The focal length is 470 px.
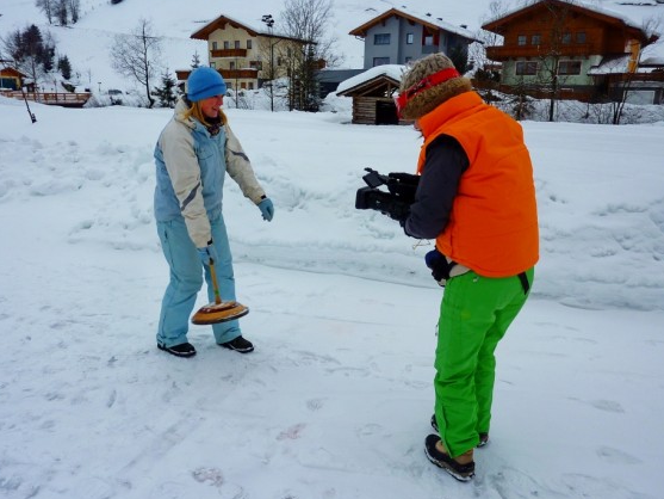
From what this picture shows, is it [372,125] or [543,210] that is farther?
[372,125]

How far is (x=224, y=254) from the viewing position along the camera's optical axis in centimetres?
361

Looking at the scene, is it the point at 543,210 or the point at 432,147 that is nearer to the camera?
the point at 432,147

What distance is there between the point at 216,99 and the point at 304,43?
32229mm

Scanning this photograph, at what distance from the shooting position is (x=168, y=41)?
215ft

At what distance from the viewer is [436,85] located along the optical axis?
7.18 ft

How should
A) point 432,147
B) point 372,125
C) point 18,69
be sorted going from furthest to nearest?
point 18,69 → point 372,125 → point 432,147

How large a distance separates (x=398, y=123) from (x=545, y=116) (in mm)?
7353

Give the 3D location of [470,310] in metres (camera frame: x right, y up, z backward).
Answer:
(0.65, -0.29, -2.25)

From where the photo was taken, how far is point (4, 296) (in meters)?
4.51

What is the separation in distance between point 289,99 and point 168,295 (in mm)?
28085

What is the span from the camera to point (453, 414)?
7.80 ft

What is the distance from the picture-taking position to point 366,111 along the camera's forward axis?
19173 mm

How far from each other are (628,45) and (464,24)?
89.7 feet

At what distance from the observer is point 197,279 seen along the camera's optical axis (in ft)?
11.6

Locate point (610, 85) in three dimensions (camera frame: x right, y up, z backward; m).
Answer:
(14.74, 8.67, -25.46)

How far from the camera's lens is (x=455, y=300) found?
2.28 m

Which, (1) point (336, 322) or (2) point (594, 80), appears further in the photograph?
(2) point (594, 80)

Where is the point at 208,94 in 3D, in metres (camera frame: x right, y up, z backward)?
(-0.82, 1.02, -3.12)

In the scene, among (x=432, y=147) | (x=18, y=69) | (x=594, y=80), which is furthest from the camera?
(x=18, y=69)

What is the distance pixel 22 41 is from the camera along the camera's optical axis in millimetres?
53737

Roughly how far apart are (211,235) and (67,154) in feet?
21.5

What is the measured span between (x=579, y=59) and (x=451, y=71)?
32111mm
